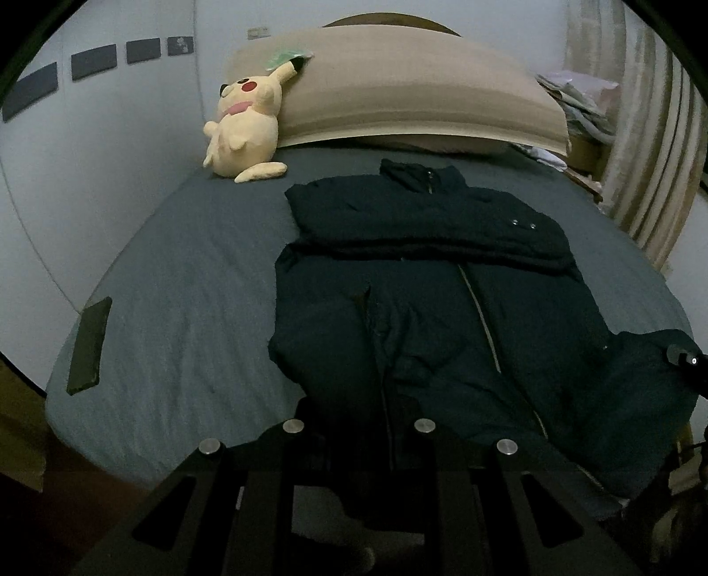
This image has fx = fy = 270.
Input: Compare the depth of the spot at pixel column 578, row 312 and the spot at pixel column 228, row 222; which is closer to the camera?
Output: spot at pixel column 578, row 312
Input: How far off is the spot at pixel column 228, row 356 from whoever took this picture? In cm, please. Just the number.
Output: 22.5
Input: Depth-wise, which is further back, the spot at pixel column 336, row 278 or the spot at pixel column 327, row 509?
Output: spot at pixel column 336, row 278
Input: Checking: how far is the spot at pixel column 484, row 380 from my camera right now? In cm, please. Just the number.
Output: 20.0
